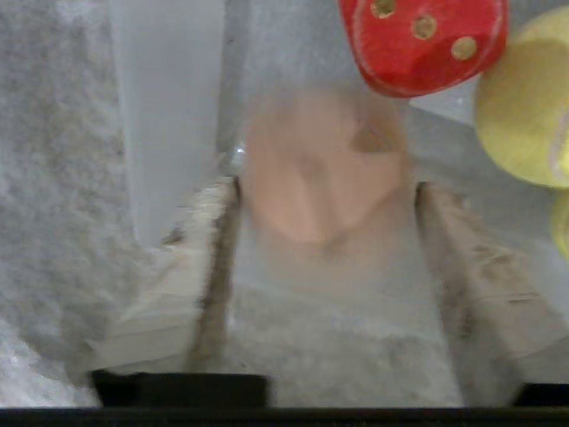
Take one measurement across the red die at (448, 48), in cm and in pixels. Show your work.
True span ≈ 4.8 cm
Edges: (351, 48), (503, 48)
Span in pixels = 503 − 351 = 152 px
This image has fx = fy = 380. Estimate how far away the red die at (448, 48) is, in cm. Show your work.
Distance = focal length × true span ÷ span in pixels = 380 × 4.8 ÷ 152 = 12.0 cm
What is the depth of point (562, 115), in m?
0.124
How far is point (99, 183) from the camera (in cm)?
27.0
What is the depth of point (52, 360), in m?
0.504
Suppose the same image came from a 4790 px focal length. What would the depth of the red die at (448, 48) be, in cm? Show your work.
Distance = focal length × true span ÷ span in pixels = 4790 × 4.8 ÷ 152 = 151.3 cm
